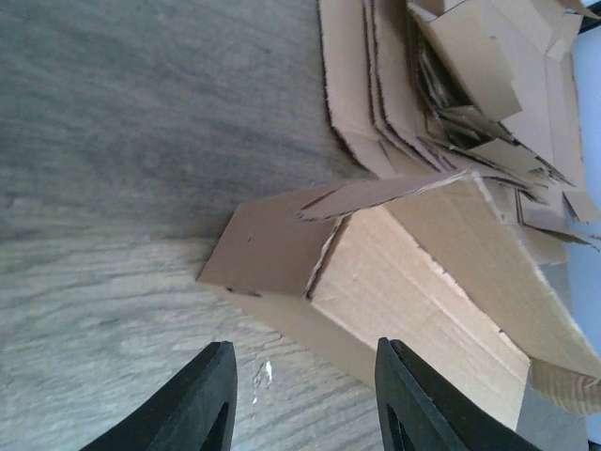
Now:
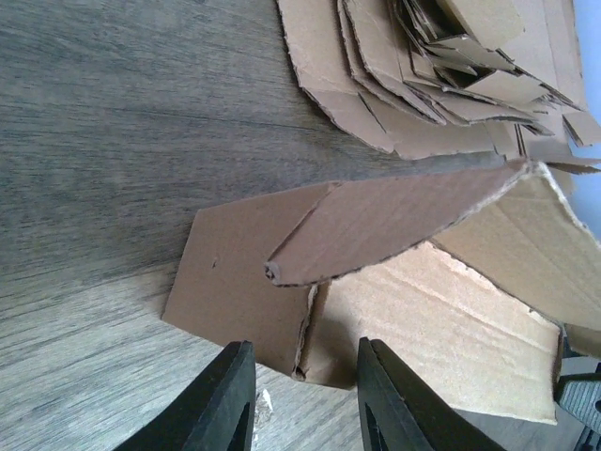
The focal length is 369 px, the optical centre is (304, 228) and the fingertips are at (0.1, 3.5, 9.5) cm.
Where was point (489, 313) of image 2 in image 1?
[460, 316]
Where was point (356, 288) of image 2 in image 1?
[355, 254]
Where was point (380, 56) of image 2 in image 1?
[400, 113]
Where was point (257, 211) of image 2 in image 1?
[290, 201]
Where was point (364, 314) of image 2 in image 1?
[359, 274]
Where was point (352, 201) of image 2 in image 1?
[361, 187]
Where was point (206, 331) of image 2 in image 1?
[235, 284]
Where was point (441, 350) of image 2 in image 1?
[414, 328]
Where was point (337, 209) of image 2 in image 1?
[351, 190]
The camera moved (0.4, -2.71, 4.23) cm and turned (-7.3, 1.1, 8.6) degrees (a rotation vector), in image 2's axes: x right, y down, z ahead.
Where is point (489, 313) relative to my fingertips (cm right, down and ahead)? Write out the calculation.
In image 1: (460, 316)
Lens distortion: small
Corrected for the turn = (460, 316) rotated by (7.3, -1.1, -8.6) degrees = (457, 244)
Disparity in y = 244 - 313 = -69 px
Pixels from centre = 244 - 228 = 16 px
Depth = (focal length · move down - pixels from centre · move ahead) / disparity = (369 · (-2.71) - 16 · 4.23) / (-69) = (-999.99 - 67.68) / (-69) = -1067.67 / (-69) = 15.5 cm
Right of the camera = (x - centre x) · depth / focal length = (489 - 304) · 15.5 / 369 = 7.8 cm
Down from the camera = (y - centre y) · depth / focal length = (313 - 228) · 15.5 / 369 = 3.6 cm
Offset = (right, down, depth) - fingertips = (7.8, 3.6, 15.5) - (0.1, 3.5, 9.5) = (7.7, 0.1, 6.0) cm
Between the fingers? no
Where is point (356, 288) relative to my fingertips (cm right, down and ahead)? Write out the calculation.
In image 1: (355, 254)
Lens distortion: small
Corrected for the turn = (355, 254) rotated by (7.3, -1.1, -8.6) degrees = (348, 200)
Disparity in y = 200 - 288 = -88 px
Pixels from centre = 200 - 228 = -28 px
Depth = (focal length · move down - pixels from centre · move ahead) / disparity = (369 · (-2.71) - (-28) · 4.23) / (-88) = (-999.99 - (-118.44)) / (-88) = -881.55 / (-88) = 10.0 cm
Right of the camera = (x - centre x) · depth / focal length = (356 - 304) · 10.0 / 369 = 1.4 cm
Down from the camera = (y - centre y) · depth / focal length = (288 - 228) · 10.0 / 369 = 1.6 cm
Offset = (right, down, depth) - fingertips = (1.4, 1.6, 10.0) - (0.1, 3.5, 9.5) = (1.3, -1.9, 0.5) cm
Between the fingers? maybe
